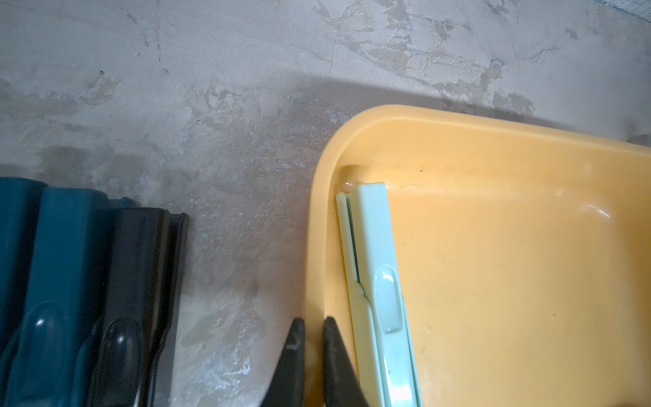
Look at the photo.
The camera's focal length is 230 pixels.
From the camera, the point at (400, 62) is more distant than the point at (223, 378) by 7.4cm.
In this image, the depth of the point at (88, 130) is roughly 14.1cm.
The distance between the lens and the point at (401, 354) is 12.8cm.
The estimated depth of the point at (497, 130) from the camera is 13.7cm.
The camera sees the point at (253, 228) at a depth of 15.5cm.
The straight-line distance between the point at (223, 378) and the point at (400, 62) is 26.5cm.
